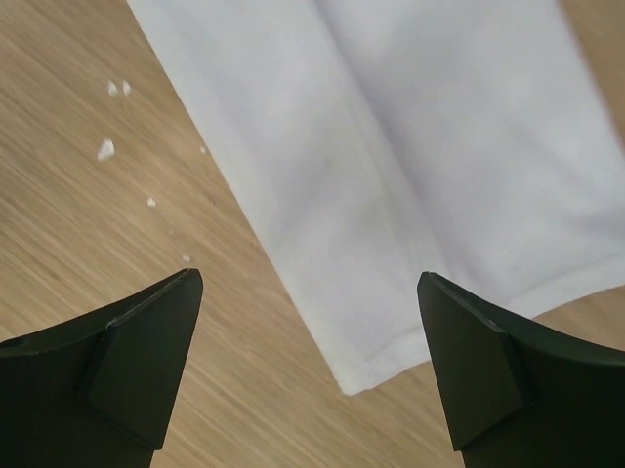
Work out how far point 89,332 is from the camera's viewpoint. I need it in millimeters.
82 mm from the camera.

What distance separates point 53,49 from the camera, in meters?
0.253 m or so.

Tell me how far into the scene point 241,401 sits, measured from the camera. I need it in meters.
Depth: 0.290 m.

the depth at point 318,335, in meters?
Its depth is about 0.267 m.

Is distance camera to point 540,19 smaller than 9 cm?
no

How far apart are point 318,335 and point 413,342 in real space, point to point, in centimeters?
Close to 6.4 cm.

